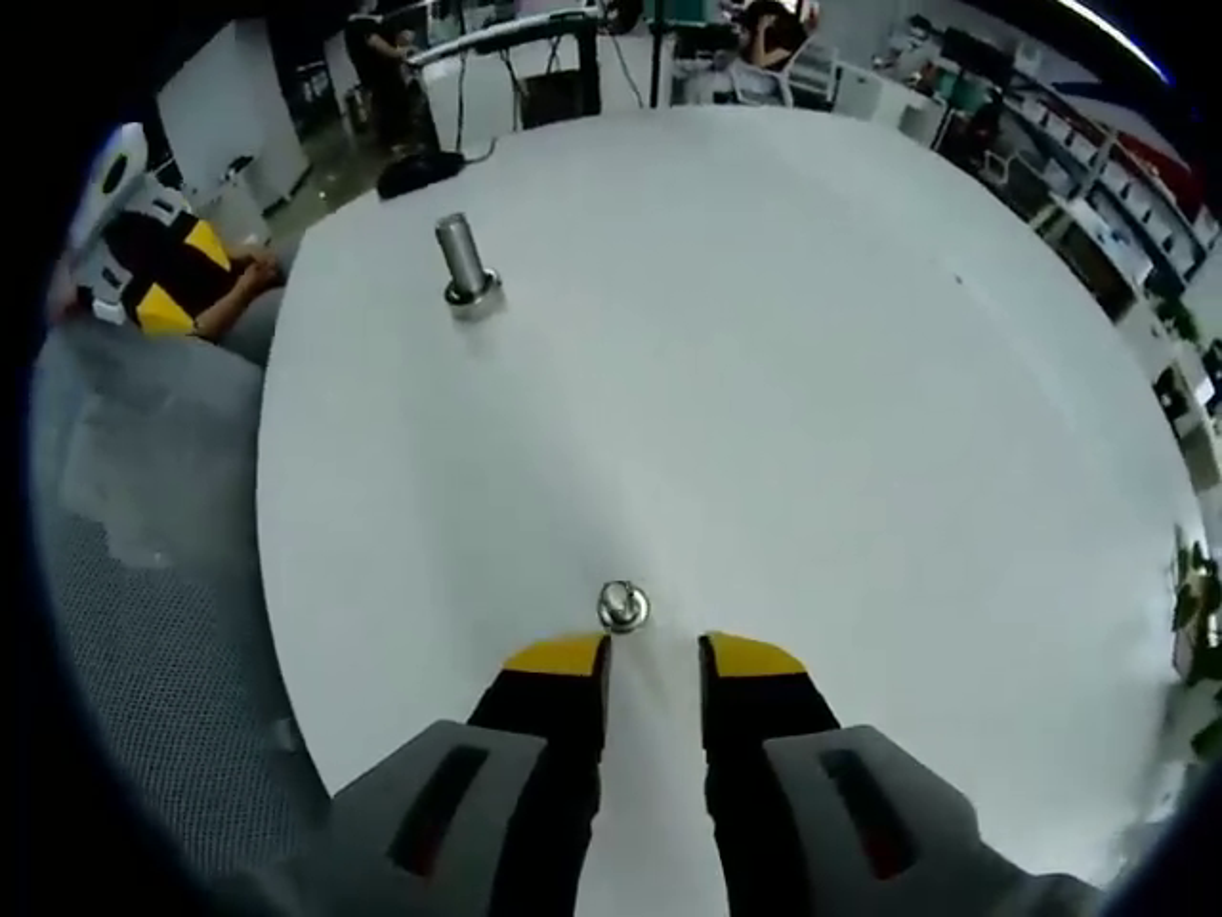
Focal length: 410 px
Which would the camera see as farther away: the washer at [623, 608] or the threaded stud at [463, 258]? threaded stud
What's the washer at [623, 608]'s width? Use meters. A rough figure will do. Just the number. 0.02
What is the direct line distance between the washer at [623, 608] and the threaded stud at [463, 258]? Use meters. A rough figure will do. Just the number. 0.20
